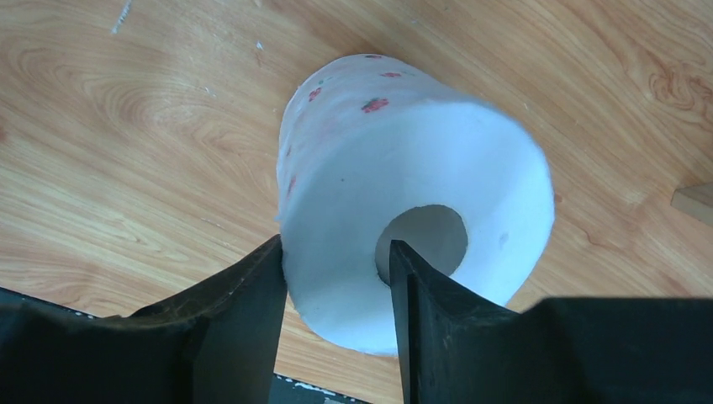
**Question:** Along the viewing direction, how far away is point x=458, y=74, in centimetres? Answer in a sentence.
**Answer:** In camera coordinates, point x=458, y=74 has a depth of 22.3 centimetres.

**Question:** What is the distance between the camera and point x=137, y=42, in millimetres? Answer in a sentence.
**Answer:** Point x=137, y=42 lies at roughly 194 millimetres from the camera.

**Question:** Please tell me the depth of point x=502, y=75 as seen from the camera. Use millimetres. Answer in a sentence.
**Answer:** Looking through the camera, point x=502, y=75 is about 226 millimetres away.

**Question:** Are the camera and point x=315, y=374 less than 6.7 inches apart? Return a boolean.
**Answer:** False

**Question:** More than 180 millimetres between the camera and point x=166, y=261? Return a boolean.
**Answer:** True

